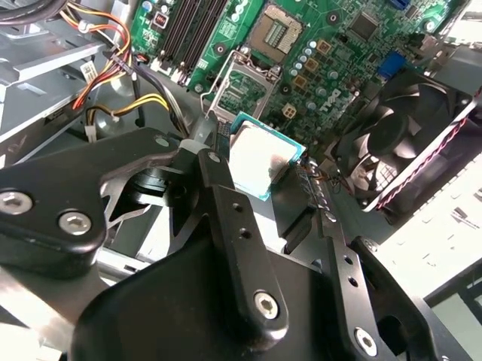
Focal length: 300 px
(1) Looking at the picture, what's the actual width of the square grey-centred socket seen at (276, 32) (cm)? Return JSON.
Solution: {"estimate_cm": 3.9}
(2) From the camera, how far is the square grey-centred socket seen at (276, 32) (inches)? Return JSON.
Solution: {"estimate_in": 10.7}
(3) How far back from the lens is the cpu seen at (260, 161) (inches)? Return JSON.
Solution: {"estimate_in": 5.9}
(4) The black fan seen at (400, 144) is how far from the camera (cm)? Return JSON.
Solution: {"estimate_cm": 20.5}
